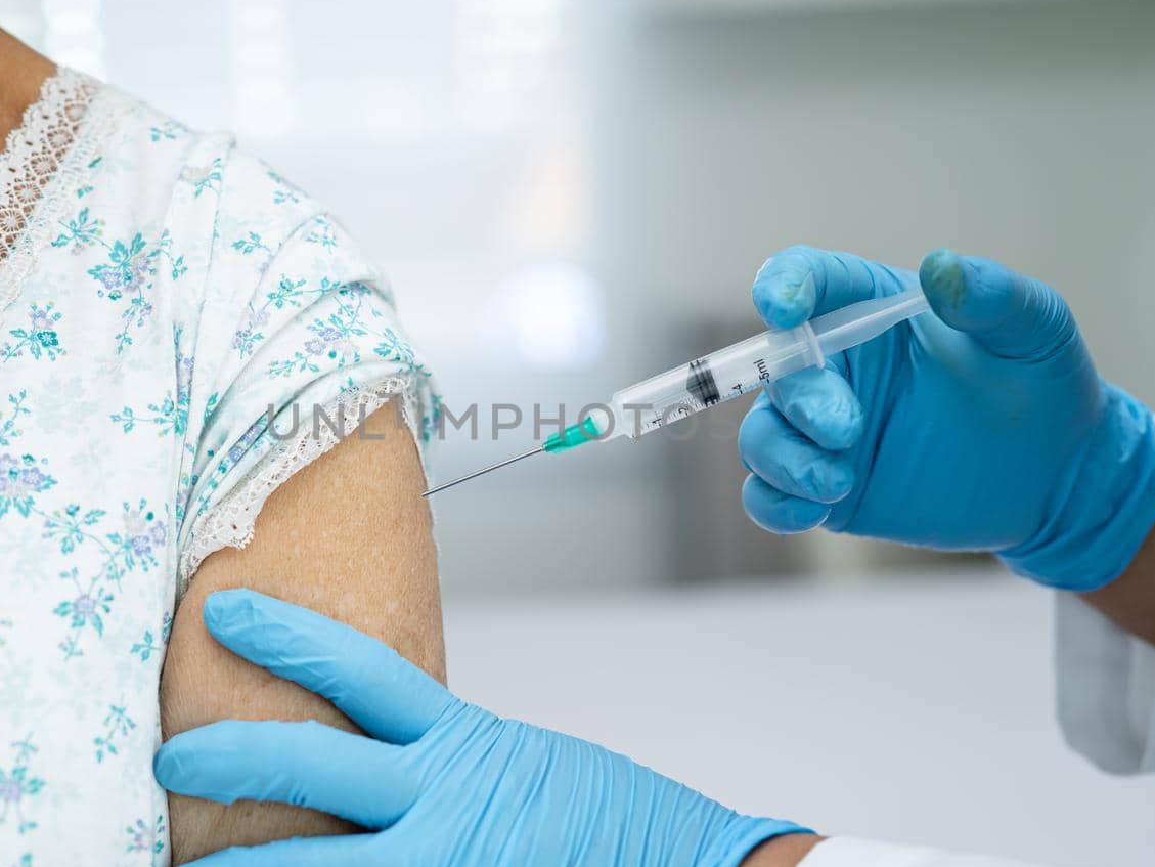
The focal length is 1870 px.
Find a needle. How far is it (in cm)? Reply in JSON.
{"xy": [483, 471], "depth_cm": 48.2}
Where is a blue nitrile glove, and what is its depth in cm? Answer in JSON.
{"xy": [954, 423], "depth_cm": 54.9}
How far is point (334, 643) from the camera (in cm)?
43.9
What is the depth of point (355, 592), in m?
0.455
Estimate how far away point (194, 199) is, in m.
0.482
